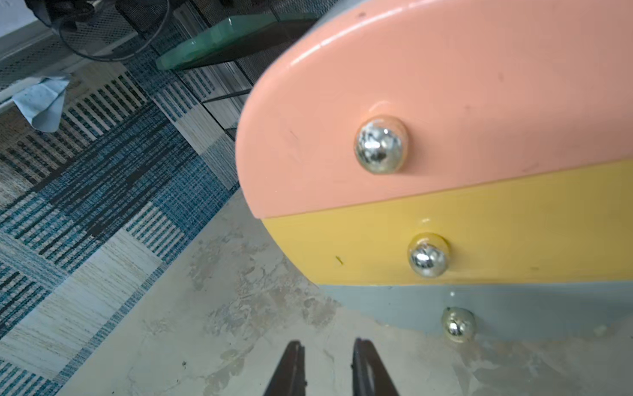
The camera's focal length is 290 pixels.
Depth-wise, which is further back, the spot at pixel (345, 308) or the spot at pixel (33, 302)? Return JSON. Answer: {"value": "spot at pixel (33, 302)"}
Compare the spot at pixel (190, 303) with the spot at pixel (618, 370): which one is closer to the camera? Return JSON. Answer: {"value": "spot at pixel (618, 370)"}
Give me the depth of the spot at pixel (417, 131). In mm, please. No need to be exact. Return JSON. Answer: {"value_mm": 61}
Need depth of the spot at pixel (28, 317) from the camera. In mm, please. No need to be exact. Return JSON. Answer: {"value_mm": 527}
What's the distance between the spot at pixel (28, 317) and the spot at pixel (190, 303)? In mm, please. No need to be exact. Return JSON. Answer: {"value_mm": 299}
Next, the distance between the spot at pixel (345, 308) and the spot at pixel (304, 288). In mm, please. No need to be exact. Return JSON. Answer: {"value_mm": 71}
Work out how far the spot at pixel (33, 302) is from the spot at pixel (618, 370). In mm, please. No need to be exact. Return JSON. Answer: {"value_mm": 780}
